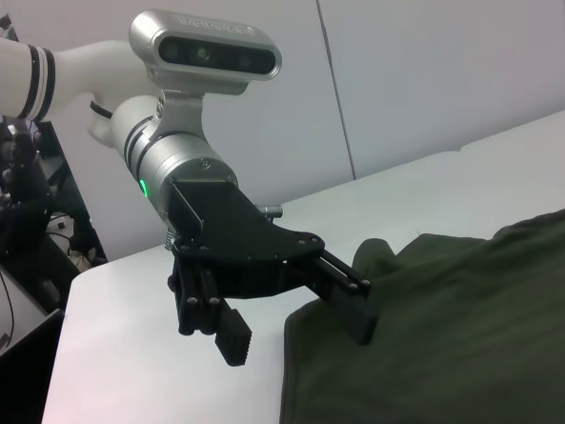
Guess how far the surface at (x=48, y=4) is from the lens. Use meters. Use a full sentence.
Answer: The camera is separated from the surface at (x=48, y=4) by 0.770 m.
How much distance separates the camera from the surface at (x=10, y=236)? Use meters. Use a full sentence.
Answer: From where the picture was taken, the surface at (x=10, y=236) is about 1.711 m away.
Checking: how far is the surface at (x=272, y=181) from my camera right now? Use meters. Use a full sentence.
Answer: The surface at (x=272, y=181) sits 0.937 m from the camera.
